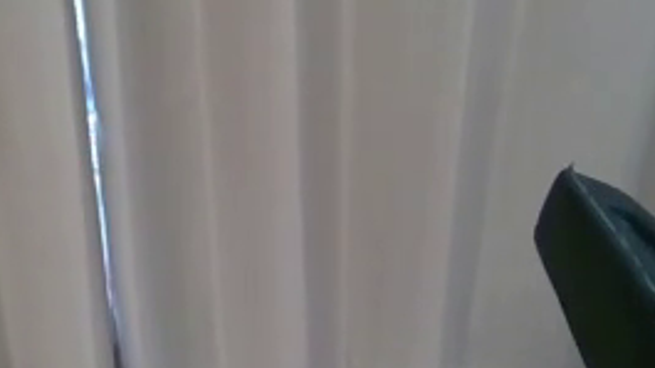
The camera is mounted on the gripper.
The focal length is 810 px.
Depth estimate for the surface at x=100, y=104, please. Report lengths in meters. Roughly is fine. 0.78 m
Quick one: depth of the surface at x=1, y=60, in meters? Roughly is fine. 0.76 m
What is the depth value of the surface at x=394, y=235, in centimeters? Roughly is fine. 96 cm
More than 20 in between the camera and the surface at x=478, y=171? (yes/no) yes
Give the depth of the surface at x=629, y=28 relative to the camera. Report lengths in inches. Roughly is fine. 36 in
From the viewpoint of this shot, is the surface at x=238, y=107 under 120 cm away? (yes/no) yes
